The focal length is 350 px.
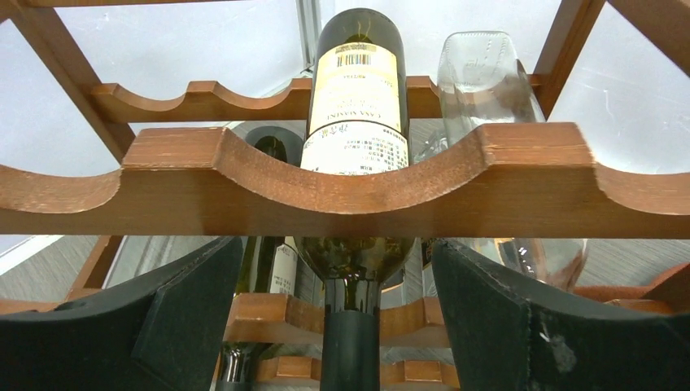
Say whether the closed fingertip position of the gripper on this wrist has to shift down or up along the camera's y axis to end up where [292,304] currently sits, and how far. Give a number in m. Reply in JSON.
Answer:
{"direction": "down", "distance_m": 0.037}

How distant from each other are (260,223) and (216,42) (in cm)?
51.2

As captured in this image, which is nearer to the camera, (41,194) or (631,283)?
(41,194)

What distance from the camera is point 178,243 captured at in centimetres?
36.1

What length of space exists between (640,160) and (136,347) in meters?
0.521

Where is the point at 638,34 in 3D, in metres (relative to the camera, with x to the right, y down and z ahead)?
(0.294, -0.163, 0.345)

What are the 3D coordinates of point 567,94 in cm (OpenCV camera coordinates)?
(27.1, -12.5, 41.7)

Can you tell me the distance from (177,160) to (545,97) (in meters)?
0.307

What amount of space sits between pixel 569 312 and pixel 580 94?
44.1 centimetres

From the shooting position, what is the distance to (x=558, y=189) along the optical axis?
0.093 metres

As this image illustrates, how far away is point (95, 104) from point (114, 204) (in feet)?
0.956

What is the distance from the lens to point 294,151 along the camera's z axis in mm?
364

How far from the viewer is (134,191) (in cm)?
10.2

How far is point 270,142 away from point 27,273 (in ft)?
0.997

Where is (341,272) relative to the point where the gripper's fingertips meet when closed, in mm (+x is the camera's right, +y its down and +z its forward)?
(3, 19, 32)

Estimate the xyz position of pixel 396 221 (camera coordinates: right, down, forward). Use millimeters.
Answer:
(17, 7, 110)

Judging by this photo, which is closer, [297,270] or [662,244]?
[297,270]

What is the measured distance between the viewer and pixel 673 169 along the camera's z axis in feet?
1.276

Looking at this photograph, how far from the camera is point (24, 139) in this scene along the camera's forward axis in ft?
1.344

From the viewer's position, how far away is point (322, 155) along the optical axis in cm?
20.2

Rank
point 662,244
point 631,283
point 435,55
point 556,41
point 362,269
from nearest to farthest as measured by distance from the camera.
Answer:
point 362,269, point 556,41, point 631,283, point 662,244, point 435,55

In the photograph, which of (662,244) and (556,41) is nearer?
(556,41)

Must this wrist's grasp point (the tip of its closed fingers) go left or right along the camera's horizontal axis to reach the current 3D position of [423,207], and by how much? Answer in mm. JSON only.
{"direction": "right", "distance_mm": 27}

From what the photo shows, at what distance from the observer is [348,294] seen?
6.96 inches

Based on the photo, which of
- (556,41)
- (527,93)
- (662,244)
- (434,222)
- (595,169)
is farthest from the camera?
(662,244)

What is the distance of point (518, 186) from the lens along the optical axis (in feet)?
0.306

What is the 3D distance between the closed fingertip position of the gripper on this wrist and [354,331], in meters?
0.049
